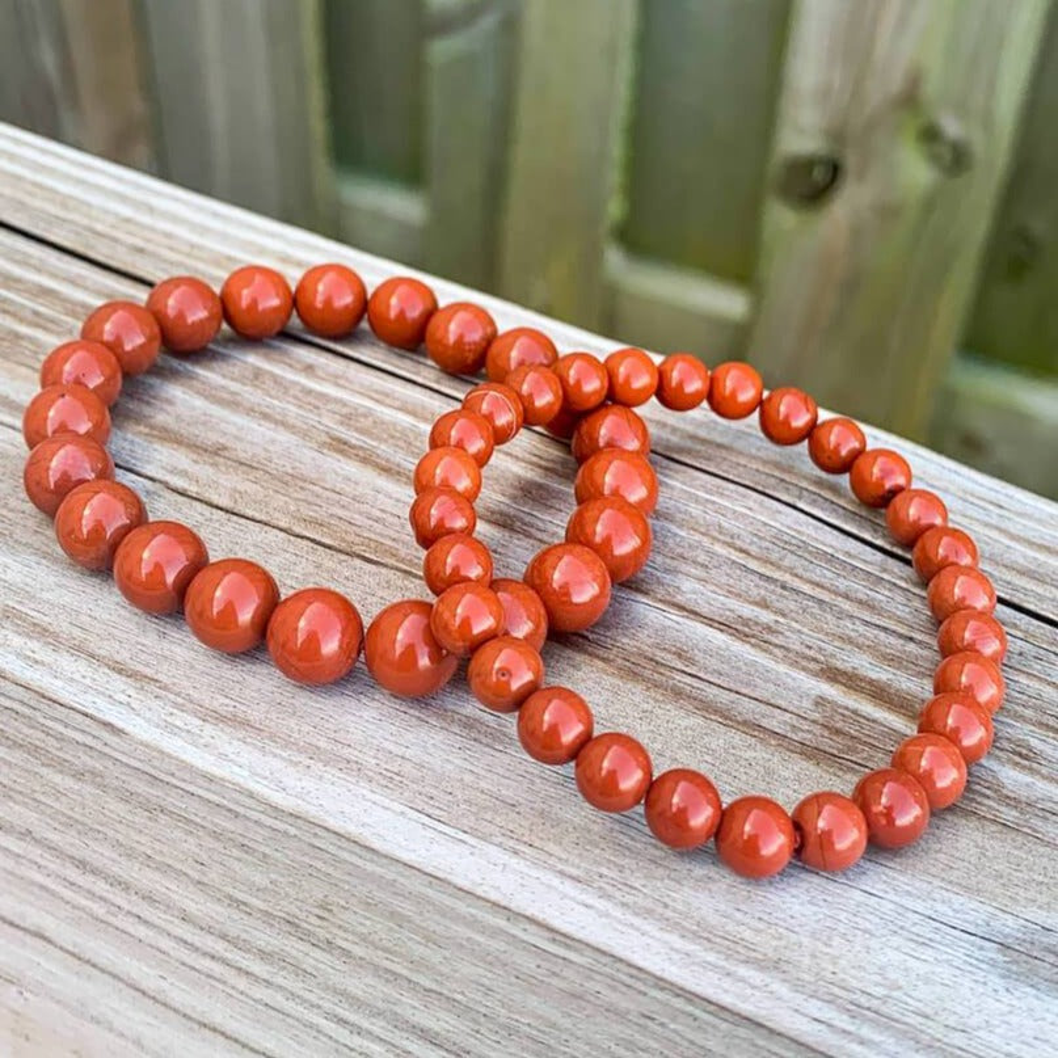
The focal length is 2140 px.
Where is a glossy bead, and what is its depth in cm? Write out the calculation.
Position in the image: (315, 636)
Edge pixels: (295, 682), (334, 591)
Size in the image = sqrt((334 - 295)**2 + (682 - 591)**2) = 99 px
Actual size ~ 1.0 cm
Depth = focal length * actual size / size in the image = 2140 * 1.0 / 99 = 21.6 cm
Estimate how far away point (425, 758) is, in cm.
21.5
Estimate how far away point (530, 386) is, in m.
0.244
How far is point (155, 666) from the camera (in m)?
0.221
